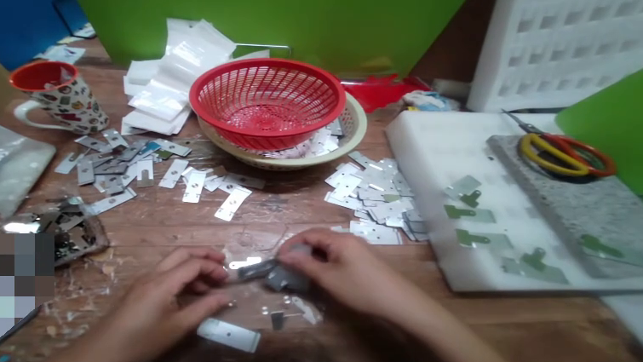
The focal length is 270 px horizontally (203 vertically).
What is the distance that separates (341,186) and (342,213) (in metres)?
0.055

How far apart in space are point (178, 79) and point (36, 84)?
193 mm

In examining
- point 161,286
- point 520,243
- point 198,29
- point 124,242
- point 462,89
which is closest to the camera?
point 161,286

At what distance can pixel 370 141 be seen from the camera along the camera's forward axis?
19.73 inches

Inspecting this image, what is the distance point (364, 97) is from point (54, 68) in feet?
1.694

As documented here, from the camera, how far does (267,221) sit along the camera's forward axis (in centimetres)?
36.0

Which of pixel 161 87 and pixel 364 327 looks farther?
pixel 161 87

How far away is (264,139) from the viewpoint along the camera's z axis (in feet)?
0.971

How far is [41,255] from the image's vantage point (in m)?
0.237

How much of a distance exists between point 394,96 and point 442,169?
27.5 cm

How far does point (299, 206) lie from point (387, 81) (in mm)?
420

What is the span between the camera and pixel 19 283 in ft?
0.779

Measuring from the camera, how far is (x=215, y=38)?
0.420 meters

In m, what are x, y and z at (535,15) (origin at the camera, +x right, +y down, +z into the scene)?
(0.286, -0.304, 0.436)

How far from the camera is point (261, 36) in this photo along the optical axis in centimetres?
46.2

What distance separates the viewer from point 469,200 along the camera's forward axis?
15.17 inches

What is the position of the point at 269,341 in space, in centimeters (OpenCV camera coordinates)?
(-5.6, 22.4, 28.4)

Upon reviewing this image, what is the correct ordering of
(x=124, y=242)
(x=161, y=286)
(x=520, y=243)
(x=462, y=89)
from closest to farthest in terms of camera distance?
(x=161, y=286) → (x=124, y=242) → (x=520, y=243) → (x=462, y=89)

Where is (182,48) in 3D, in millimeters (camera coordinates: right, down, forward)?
(-228, -293, 398)

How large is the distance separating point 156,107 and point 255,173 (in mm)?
223

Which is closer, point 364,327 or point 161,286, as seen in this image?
point 161,286

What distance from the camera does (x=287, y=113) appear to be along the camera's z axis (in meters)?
0.401

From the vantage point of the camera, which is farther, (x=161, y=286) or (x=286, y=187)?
(x=286, y=187)
